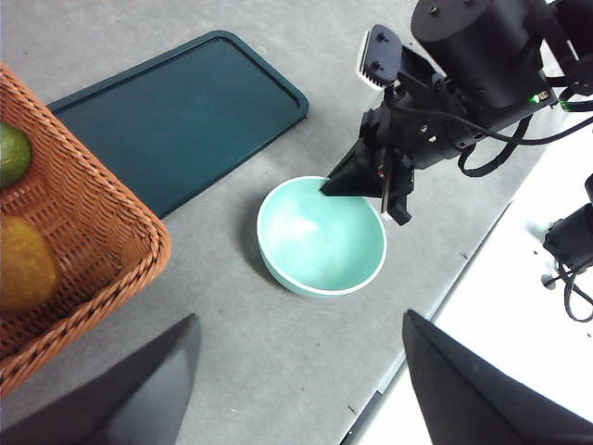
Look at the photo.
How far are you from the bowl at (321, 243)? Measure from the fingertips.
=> 308 millimeters
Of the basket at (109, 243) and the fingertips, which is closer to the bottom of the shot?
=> The fingertips
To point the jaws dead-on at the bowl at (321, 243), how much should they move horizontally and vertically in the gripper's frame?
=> Right: 18 millimeters, down: 99 millimeters
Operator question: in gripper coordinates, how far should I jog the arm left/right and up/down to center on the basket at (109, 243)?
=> Left: 164 millimeters, down: 69 millimeters
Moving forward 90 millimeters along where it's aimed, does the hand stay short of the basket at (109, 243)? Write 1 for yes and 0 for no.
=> 1
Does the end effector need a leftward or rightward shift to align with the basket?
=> Left
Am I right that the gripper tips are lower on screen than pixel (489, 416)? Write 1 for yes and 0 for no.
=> 0
